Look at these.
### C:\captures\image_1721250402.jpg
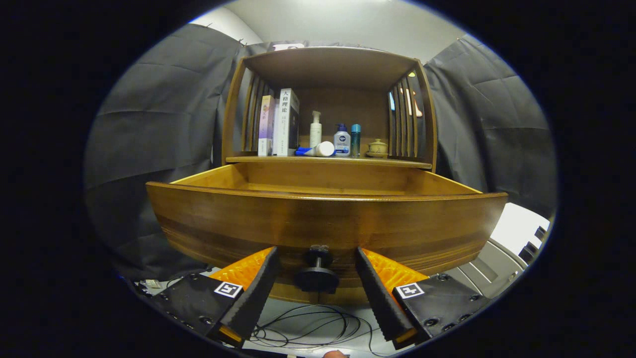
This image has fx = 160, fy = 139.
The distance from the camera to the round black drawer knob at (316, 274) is 11.0 cm.
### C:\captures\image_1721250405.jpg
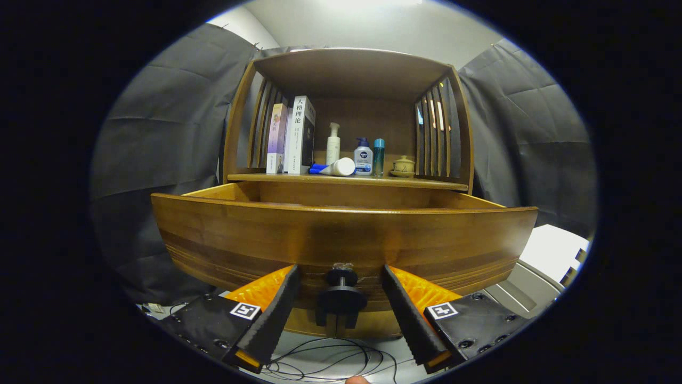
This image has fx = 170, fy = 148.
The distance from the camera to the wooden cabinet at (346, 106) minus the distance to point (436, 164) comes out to 13.0 cm.
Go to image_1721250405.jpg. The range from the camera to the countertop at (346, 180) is 31.8 cm.
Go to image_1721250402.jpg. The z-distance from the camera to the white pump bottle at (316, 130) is 56.4 cm.
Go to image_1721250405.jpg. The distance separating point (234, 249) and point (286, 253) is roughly 5.8 cm.
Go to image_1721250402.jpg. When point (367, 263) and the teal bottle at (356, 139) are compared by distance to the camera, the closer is point (367, 263).
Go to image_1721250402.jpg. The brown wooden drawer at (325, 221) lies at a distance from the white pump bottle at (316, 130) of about 50.8 cm.
